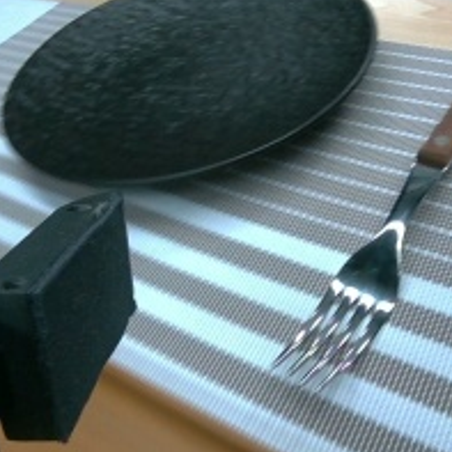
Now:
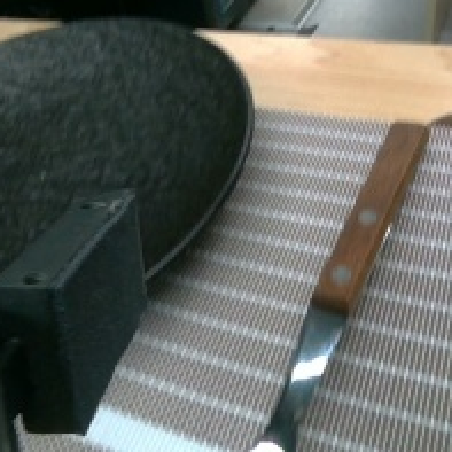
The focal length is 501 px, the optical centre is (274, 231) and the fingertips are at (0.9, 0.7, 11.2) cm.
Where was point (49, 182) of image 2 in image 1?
[208, 80]
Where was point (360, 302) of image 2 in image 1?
[451, 169]
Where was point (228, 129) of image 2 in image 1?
[355, 45]
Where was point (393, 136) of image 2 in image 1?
out of view
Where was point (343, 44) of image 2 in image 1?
[447, 1]
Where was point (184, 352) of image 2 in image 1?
[309, 193]
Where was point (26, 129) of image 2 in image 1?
[187, 44]
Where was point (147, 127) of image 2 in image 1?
[286, 45]
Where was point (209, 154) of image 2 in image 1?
[340, 62]
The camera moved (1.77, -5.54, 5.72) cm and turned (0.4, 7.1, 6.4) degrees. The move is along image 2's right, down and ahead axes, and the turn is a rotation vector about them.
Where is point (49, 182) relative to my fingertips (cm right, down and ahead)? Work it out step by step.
In image 1: (208, 80)
Lens distortion: small
Corrected for the turn = (208, 80) rotated by (-0.4, -7.1, -6.4) degrees = (127, 92)
Disparity in y = 92 - 182 = -90 px
Pixels from centre = 92 - 231 = -139 px
Depth = (focal length · move down - pixels from centre · move ahead) / disparity = (501 · (-5.54) - (-139) · 5.72) / (-90) = (-2775.54 - (-795.08)) / (-90) = -1980.46 / (-90) = 22.0 cm
Right of the camera = (x - centre x) · depth / focal length = (49 - 274) · 22.0 / 501 = -9.9 cm
Down from the camera = (y - centre y) · depth / focal length = (182 - 231) · 22.0 / 501 = -2.2 cm
From the fingertips = (right, down, depth) - fingertips = (-9.9, -2.2, 22.0) - (0.9, 0.7, 11.2) = (-10.8, -2.9, 10.8) cm
If I closed now, would that point be between the fingertips? no
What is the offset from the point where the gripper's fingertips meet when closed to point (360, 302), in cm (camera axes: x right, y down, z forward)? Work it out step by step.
In image 1: (451, 169)
Lens distortion: small
Corrected for the turn = (451, 169) rotated by (-0.4, -7.1, -6.4) degrees = (376, 159)
Disparity in y = 159 - 302 = -143 px
Pixels from centre = 159 - 231 = -72 px
Depth = (focal length · move down - pixels from centre · move ahead) / disparity = (501 · (-5.54) - (-72) · 5.72) / (-143) = (-2775.54 - (-411.84)) / (-143) = -2363.7 / (-143) = 16.5 cm
Right of the camera = (x - centre x) · depth / focal length = (360 - 274) · 16.5 / 501 = 2.8 cm
Down from the camera = (y - centre y) · depth / focal length = (302 - 231) · 16.5 / 501 = 2.3 cm
From the fingertips = (right, down, depth) - fingertips = (2.8, 2.3, 16.5) - (0.9, 0.7, 11.2) = (1.9, 1.6, 5.3) cm
If I closed now, would that point be between the fingertips? no
